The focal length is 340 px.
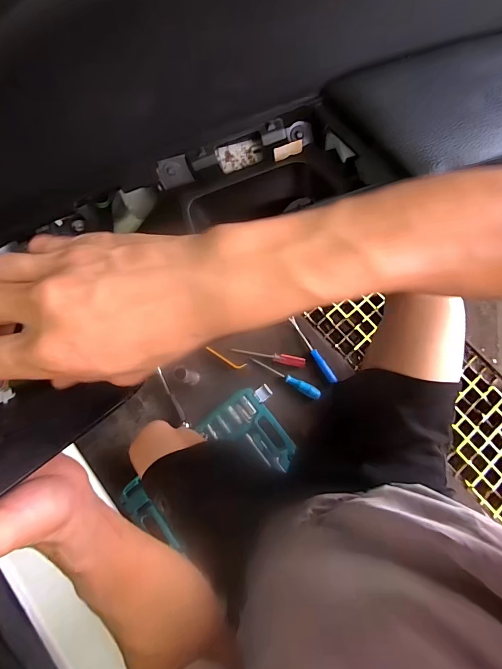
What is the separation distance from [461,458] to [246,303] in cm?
90.6

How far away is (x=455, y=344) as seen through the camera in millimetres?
488

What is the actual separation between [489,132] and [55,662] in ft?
2.502

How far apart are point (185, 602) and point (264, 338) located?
0.617m

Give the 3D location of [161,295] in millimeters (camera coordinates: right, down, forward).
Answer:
(-45, -20, 170)

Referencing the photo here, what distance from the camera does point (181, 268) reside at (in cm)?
17.3

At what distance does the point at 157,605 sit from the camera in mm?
320

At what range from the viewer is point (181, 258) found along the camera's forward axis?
0.176m

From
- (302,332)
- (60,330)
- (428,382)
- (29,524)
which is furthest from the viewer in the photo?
(302,332)

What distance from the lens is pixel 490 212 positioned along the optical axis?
16.4cm

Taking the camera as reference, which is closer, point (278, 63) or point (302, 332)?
point (278, 63)

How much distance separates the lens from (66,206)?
24.6 cm

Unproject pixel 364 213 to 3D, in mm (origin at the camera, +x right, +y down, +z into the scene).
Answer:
(59, -64, 171)

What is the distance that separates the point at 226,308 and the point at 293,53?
6.91 inches

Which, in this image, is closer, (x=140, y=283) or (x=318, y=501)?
(x=140, y=283)

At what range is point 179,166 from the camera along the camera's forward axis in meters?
0.241

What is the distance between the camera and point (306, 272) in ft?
0.546

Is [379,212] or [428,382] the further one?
[428,382]

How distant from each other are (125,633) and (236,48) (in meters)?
0.438

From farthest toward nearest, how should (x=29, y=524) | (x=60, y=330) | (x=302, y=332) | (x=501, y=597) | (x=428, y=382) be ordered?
(x=302, y=332) → (x=428, y=382) → (x=29, y=524) → (x=501, y=597) → (x=60, y=330)

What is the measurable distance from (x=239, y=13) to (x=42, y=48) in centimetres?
10.7

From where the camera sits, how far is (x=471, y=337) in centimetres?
90.7

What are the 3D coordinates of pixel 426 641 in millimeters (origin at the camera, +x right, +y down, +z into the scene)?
(97, 167, 200)
